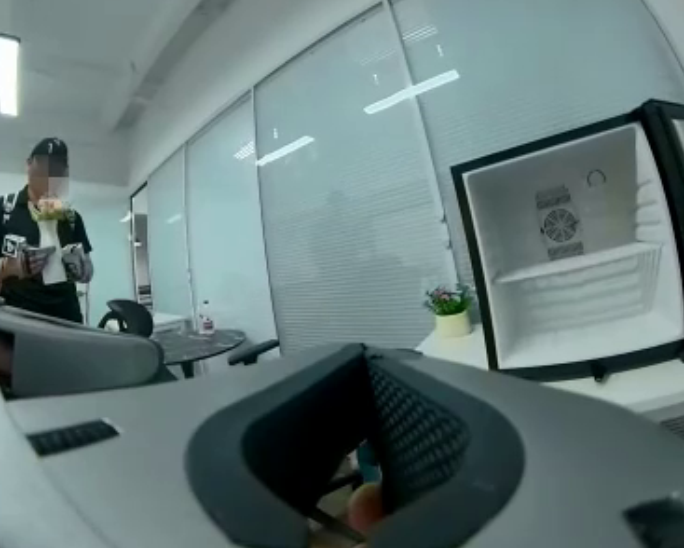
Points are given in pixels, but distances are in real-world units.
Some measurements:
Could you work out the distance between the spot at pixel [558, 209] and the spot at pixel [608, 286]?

roughly 22.8 cm

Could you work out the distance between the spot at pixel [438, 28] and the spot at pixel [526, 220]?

roughly 96.0 cm

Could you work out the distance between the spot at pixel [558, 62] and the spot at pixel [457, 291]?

roughly 92.8 cm

